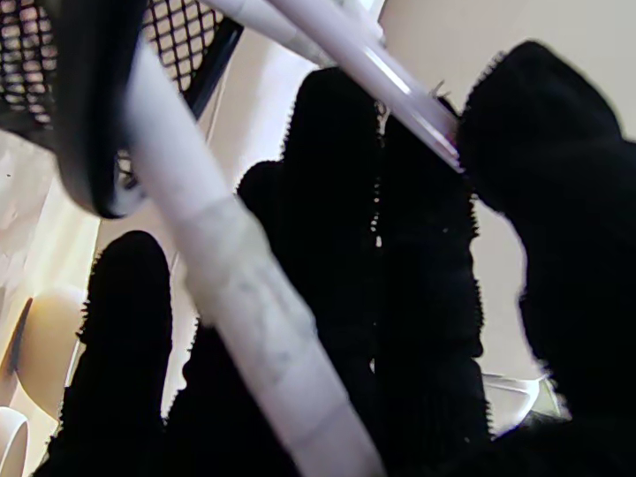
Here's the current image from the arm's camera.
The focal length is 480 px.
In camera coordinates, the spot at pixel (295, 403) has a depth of 63 mm.
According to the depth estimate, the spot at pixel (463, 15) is 290 mm from the camera.
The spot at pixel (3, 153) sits 255 mm from the camera.
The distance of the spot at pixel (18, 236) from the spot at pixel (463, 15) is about 322 mm.
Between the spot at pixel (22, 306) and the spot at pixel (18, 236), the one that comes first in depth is the spot at pixel (18, 236).
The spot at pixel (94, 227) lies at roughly 344 mm from the camera.
